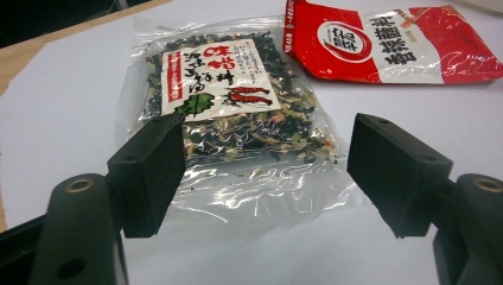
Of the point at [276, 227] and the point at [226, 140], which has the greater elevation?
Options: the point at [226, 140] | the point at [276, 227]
the point at [226, 140]
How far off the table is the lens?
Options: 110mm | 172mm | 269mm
172mm
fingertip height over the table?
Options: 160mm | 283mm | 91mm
91mm
